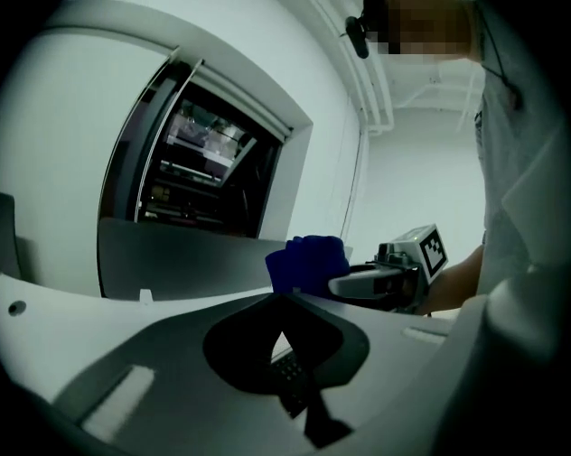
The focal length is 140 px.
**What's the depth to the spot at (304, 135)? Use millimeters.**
The spot at (304, 135) sits about 810mm away.

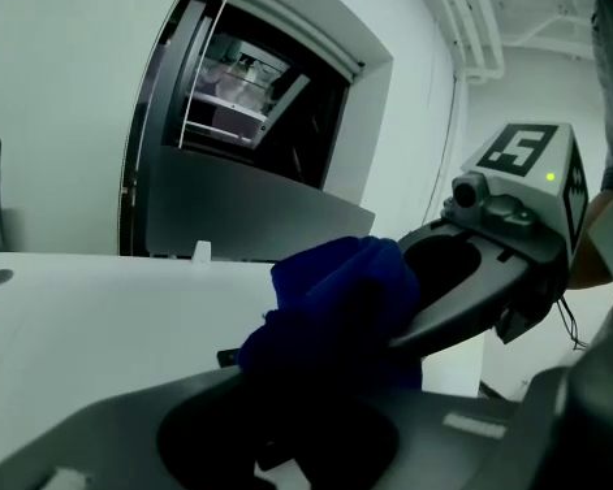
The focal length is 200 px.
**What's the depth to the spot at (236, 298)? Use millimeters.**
The spot at (236, 298) sits about 355mm away.

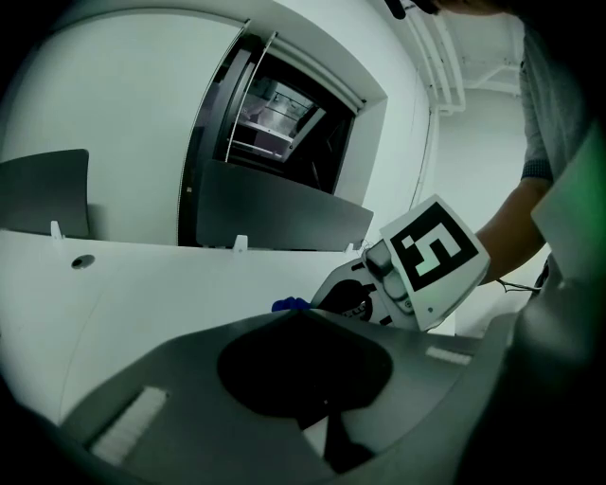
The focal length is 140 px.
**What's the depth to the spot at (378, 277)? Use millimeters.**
The spot at (378, 277) sits about 133mm away.

